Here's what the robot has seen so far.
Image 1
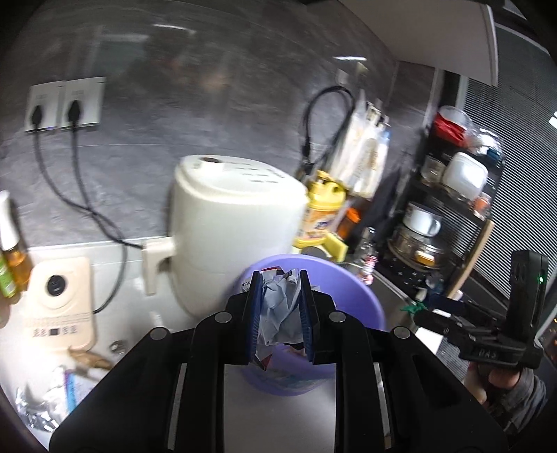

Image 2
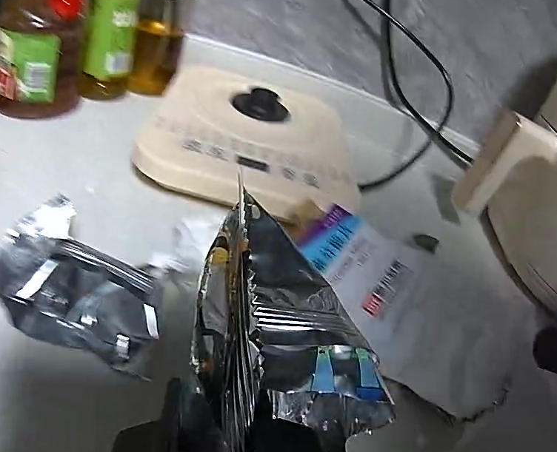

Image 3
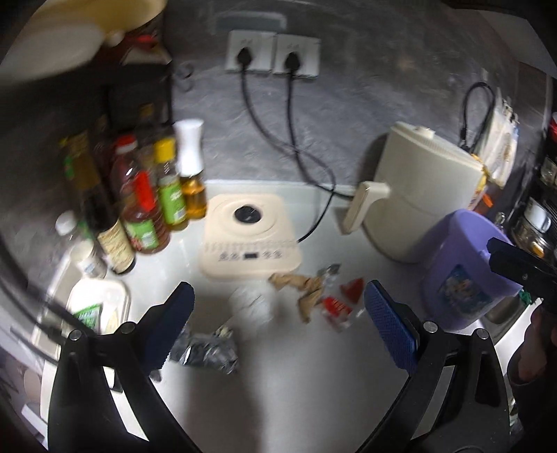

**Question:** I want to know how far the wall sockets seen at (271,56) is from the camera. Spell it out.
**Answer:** thirty-one centimetres

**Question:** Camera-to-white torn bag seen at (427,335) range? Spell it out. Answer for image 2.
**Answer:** twenty-three centimetres

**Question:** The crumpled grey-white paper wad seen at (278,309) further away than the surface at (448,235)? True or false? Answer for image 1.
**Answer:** false

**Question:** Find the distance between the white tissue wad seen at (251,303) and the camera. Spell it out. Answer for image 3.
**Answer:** thirty centimetres

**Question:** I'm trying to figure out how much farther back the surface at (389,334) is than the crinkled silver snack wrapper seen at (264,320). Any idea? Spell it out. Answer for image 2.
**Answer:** eleven centimetres

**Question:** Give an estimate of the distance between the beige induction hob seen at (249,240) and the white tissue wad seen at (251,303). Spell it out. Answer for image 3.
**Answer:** twelve centimetres

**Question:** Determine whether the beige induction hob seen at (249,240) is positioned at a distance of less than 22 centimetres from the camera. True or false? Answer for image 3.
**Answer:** false

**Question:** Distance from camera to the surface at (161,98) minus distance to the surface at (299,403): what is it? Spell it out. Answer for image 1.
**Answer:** five centimetres

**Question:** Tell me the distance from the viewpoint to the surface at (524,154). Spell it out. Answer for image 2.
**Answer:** thirty-seven centimetres

